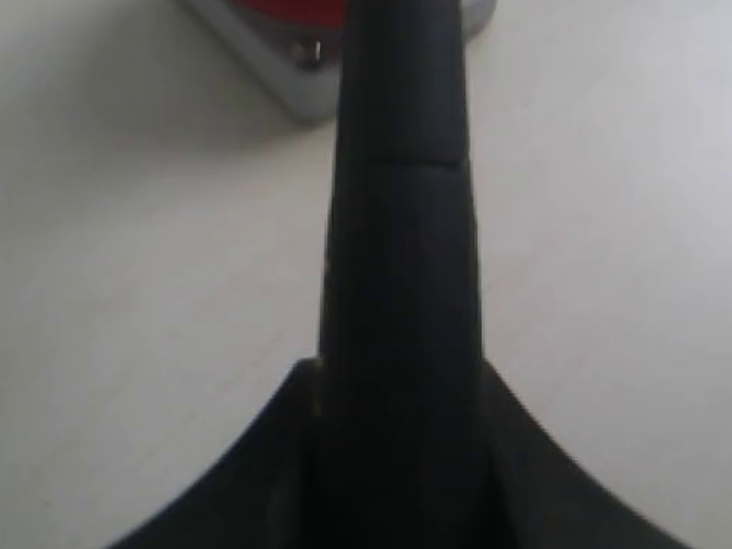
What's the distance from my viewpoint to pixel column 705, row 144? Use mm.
227 mm
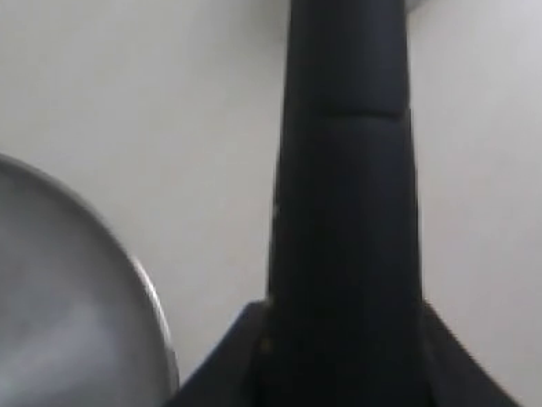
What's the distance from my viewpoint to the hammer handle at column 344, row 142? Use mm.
93 mm
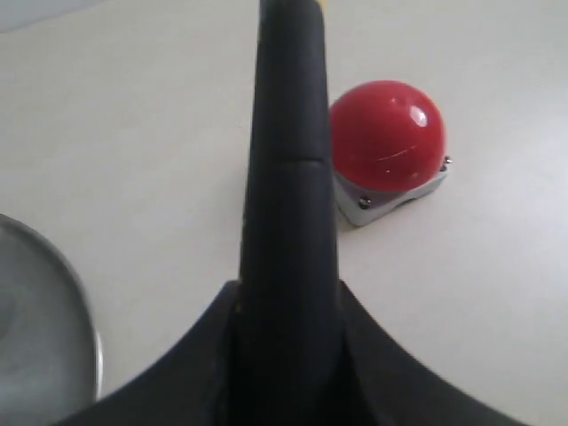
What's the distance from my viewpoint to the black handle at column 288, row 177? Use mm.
94 mm
